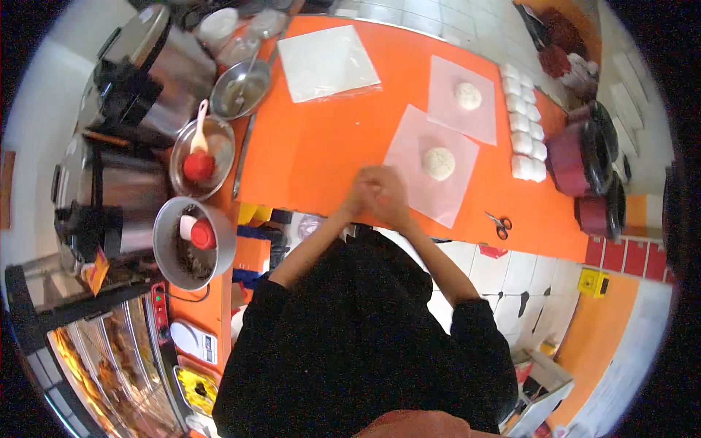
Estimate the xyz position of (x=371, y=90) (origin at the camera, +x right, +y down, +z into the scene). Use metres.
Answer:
(0.092, -0.345, 0.532)

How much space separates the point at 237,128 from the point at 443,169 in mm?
562

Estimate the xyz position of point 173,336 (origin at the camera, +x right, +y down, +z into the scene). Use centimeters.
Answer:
(-58.0, 41.9, 55.2)

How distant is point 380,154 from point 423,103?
0.211 metres

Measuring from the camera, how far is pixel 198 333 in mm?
547

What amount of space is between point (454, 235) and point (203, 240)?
26.09 inches

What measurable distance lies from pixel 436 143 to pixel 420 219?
0.218 metres

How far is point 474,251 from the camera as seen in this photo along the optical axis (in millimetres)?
1373

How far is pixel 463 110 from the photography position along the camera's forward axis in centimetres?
52.5

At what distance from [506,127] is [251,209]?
122.5 centimetres

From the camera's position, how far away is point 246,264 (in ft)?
3.498

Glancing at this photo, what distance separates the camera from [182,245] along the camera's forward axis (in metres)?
0.561

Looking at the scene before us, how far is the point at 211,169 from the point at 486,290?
1914mm

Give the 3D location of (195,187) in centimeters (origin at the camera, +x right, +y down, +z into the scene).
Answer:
(-40.7, -8.6, 54.3)

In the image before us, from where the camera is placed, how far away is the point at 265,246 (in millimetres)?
1084

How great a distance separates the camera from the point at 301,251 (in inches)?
15.73

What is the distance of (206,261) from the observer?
1.960ft

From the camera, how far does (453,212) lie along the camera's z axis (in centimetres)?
55.4
